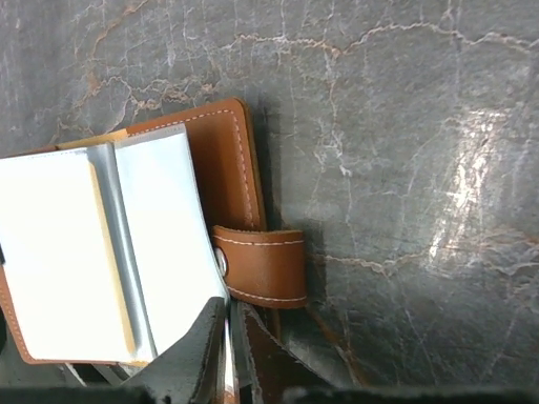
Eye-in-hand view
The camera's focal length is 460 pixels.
How far away along the pointing direction is the leather cover at (218,125) from the gripper fingertips?
Options: 3.9 centimetres | 5.8 centimetres
Answer: 3.9 centimetres
L/R offset to the leather cover at (218,125) from the tips?
Answer: left 0.4 centimetres
